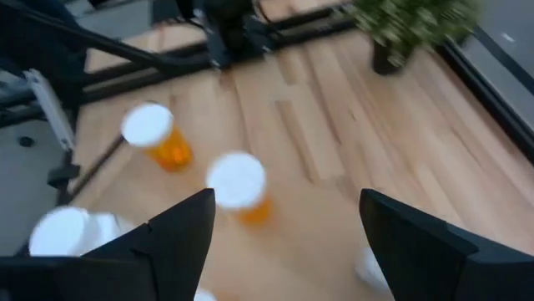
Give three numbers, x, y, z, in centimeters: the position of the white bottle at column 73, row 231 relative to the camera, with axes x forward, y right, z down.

[18.6, -13.3, 5.5]

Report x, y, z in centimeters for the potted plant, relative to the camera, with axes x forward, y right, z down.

[36.3, 19.2, -17.1]

